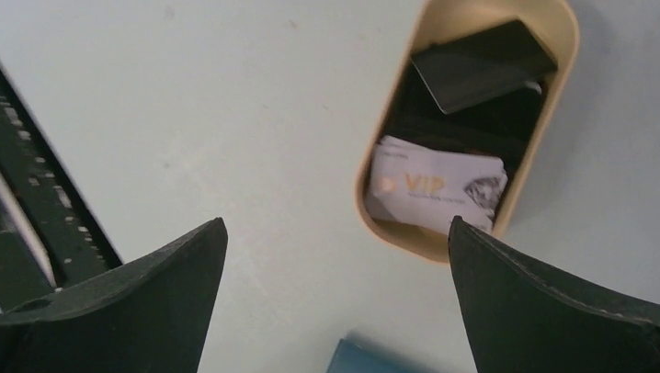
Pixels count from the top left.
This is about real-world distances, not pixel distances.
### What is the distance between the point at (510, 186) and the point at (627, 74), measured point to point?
Somewhere around 0.117m.

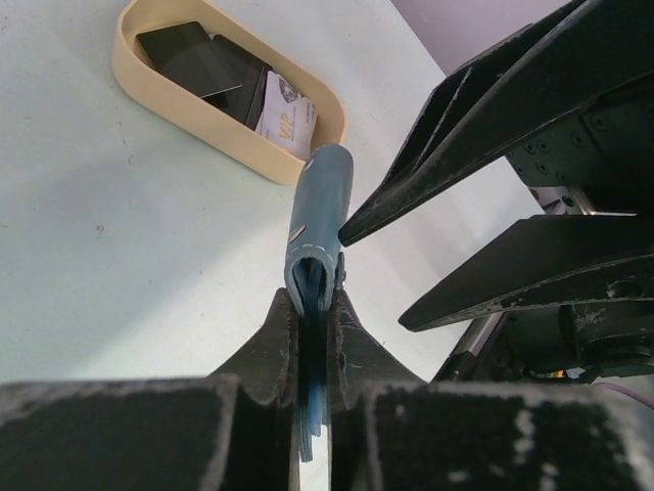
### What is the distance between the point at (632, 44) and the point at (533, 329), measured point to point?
Somewhere around 0.381m.

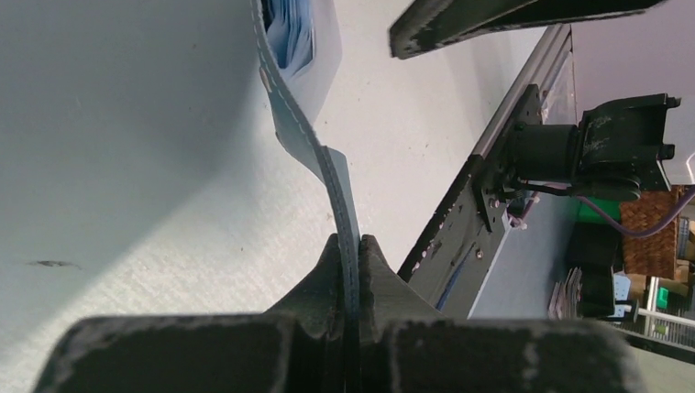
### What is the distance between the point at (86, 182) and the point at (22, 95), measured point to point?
Somewhere around 0.032m.

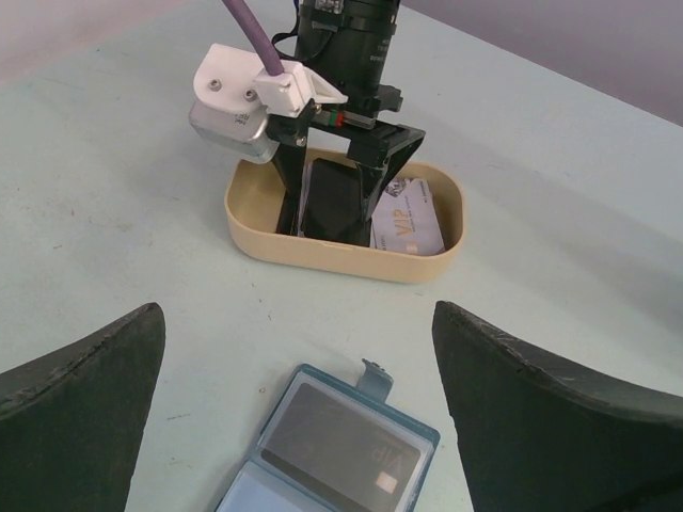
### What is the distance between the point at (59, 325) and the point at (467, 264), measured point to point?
Somewhere around 0.326m.

